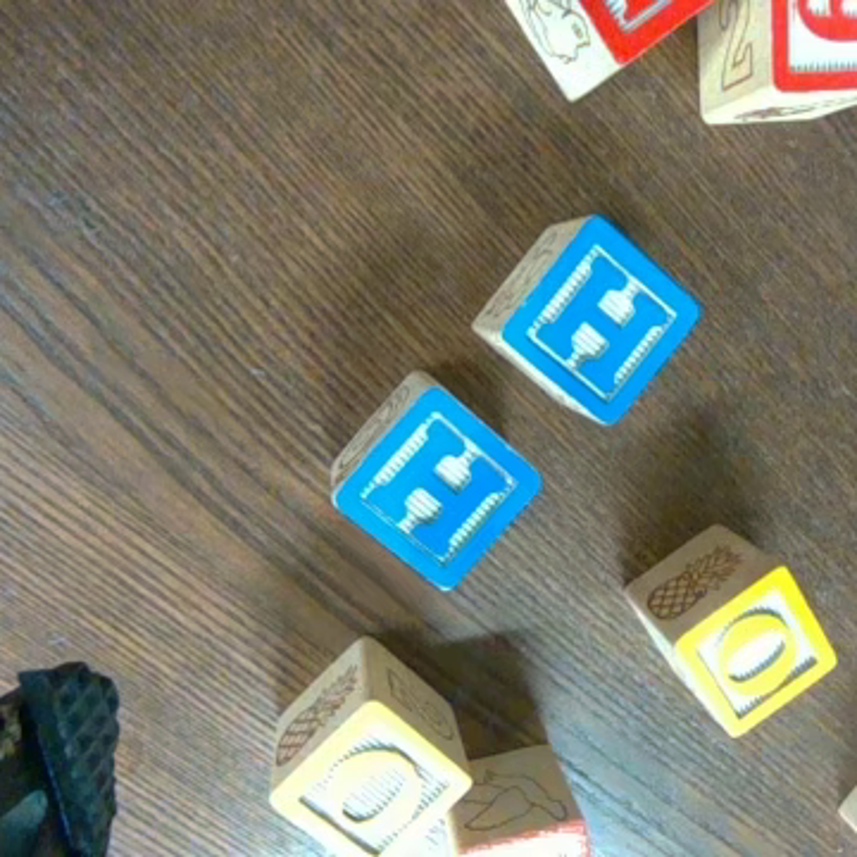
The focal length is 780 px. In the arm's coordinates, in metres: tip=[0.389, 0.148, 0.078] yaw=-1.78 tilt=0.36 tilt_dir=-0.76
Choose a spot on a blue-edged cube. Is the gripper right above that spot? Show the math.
Blue-edged cube: at (434, 484)
Spot straight below the gripper: (435, 559)
Gap right in the image: about 0.000 m
Gap up in the image: about 0.015 m
Image right, in the arm's axes = (cos(yaw), sin(yaw)) = (cos(-1.78), sin(-1.78)) = (-0.208, -0.978)
Image up, in the arm's axes = (-sin(yaw), cos(yaw)) = (0.978, -0.208)
Move = gap right * image right + gap up * image up = 0.000 * (-0.208, -0.978) + 0.015 * (0.978, -0.208) = (0.015, -0.003) m
New position = tip + move = (0.389, 0.148) + (0.015, -0.003) = (0.404, 0.145) m
Length of the move = sqrt(0.015^2 + (-0.003)^2) = 0.015 m
Lined up (within 0.02 m)? 0.015 < 0.02, so yes
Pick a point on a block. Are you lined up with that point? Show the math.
Block: at (586, 320)
Spot straight below the gripper: (435, 559)
Gap right in the image: about 0.030 m
Gap up in the image: about 0.046 m
Image right, in the arm's axes = (cos(yaw), sin(yaw)) = (cos(-1.78), sin(-1.78)) = (-0.208, -0.978)
Image up, in the arm's axes = (-sin(yaw), cos(yaw)) = (0.978, -0.208)
Move = gap right * image right + gap up * image up = 0.030 * (-0.208, -0.978) + 0.046 * (0.978, -0.208) = (0.039, -0.039) m
New position = tip + move = (0.389, 0.148) + (0.039, -0.039) = (0.428, 0.109) m
Length of the move = sqrt(0.039^2 + (-0.039)^2) = 0.055 m
Lined up (within 0.02 m)? 0.055 >= 0.02, so no
